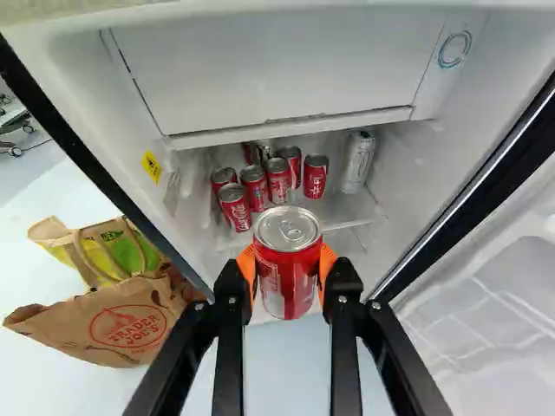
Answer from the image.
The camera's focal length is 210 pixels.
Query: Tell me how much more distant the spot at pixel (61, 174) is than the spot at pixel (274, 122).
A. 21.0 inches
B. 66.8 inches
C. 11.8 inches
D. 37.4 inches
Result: D
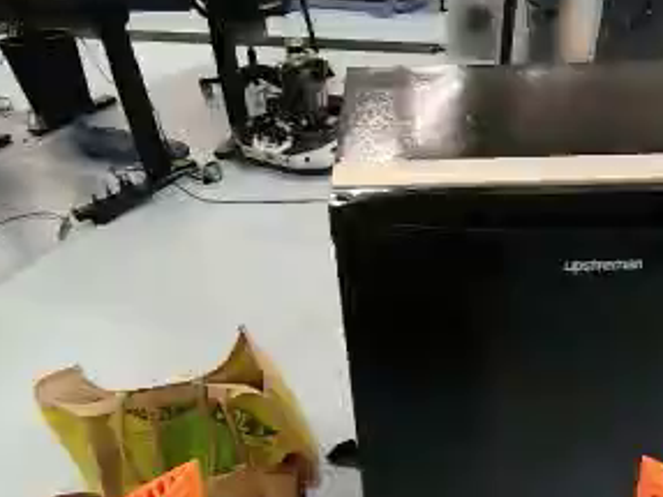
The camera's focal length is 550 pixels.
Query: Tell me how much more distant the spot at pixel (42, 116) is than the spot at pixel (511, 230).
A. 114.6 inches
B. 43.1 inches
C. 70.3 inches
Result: A
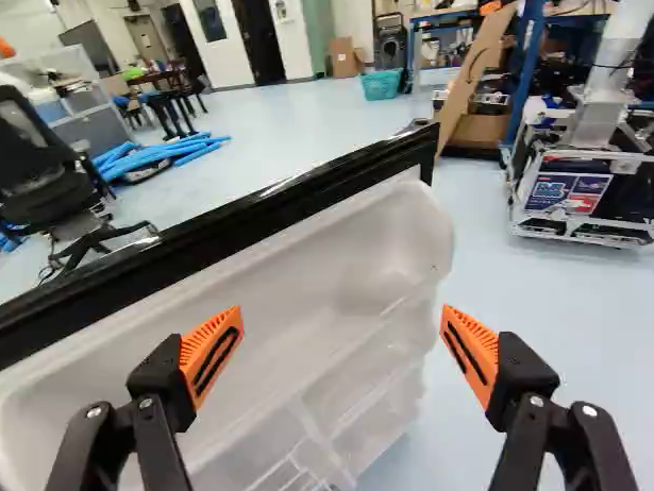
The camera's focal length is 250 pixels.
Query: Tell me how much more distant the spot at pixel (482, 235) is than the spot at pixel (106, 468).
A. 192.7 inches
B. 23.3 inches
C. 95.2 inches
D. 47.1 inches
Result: D
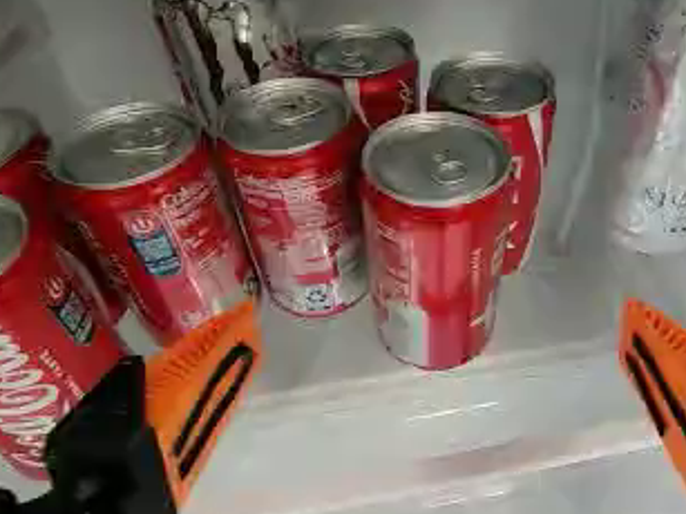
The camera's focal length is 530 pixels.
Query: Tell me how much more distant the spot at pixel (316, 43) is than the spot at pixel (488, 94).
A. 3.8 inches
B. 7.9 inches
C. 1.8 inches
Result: C
